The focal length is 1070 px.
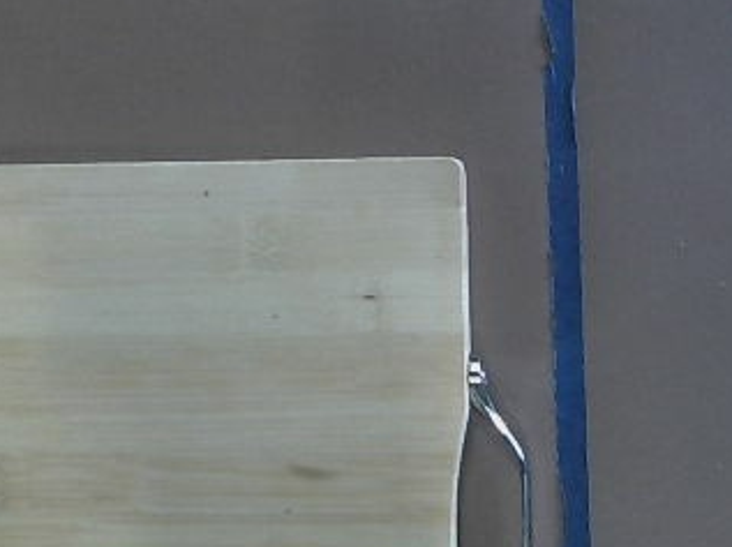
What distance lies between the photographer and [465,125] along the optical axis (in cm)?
34.3

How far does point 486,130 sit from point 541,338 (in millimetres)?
70

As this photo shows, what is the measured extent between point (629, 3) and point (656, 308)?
9.8 centimetres

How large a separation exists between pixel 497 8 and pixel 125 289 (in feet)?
0.487

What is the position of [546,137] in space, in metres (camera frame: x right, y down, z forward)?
(0.058, -0.044, 0.339)

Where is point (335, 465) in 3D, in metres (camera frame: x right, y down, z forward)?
(-0.009, 0.060, 0.343)

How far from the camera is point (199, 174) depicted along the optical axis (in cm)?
34.7

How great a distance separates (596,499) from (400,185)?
0.120 meters

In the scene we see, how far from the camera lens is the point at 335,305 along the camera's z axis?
340 millimetres

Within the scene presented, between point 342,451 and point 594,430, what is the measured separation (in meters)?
0.081

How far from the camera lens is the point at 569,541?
344 millimetres

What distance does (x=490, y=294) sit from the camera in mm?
344

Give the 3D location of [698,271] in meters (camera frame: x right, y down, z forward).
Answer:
(0.106, -0.001, 0.333)

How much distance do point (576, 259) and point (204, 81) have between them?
13.5 cm

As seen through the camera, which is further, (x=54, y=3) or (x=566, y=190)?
(x=54, y=3)

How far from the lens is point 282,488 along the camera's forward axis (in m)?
0.346

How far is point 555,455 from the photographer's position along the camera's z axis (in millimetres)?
344

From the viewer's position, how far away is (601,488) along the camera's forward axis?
34.2cm

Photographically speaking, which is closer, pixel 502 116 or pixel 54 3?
pixel 502 116

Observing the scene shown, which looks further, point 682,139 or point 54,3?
point 54,3

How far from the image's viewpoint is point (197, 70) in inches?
14.08
